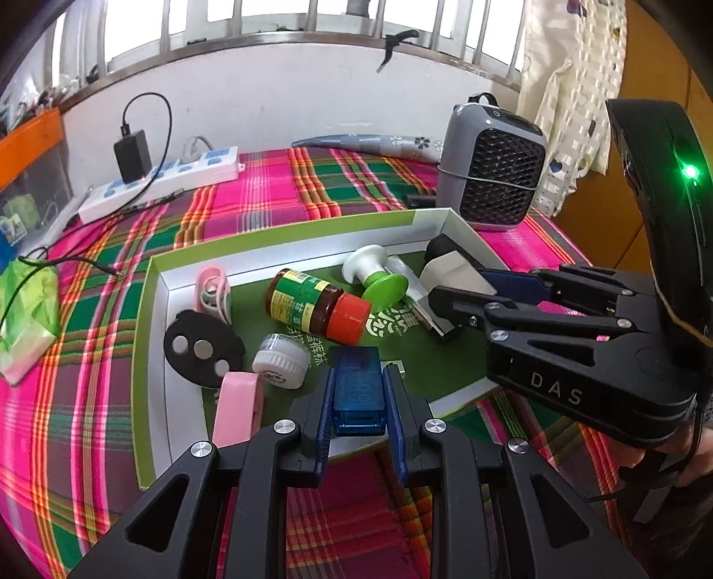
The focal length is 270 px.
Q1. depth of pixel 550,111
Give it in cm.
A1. Looks like 37 centimetres.

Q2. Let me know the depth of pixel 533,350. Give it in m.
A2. The camera is 0.07 metres from pixel 533,350.

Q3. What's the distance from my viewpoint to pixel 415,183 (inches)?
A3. Close to 13 inches.

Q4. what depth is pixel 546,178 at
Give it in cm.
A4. 68 centimetres, roughly.

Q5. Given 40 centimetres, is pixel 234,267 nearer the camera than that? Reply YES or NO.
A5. YES

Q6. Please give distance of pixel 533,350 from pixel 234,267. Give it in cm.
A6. roughly 18 centimetres

